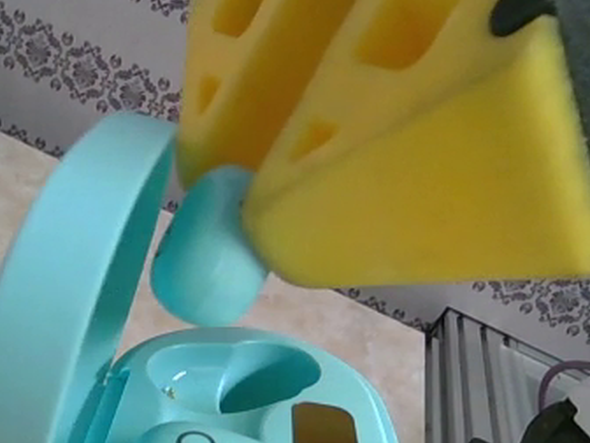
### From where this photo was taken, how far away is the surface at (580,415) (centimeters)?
I'd estimate 45.9 cm.

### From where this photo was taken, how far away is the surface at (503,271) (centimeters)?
I'd estimate 8.3 cm.

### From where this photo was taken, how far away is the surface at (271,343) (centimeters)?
I'd estimate 9.7 cm.

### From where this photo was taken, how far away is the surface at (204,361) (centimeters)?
I'd estimate 9.6 cm.

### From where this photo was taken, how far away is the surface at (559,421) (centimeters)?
I'd estimate 47.5 cm.

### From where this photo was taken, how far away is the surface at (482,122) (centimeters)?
I'd estimate 6.9 cm.

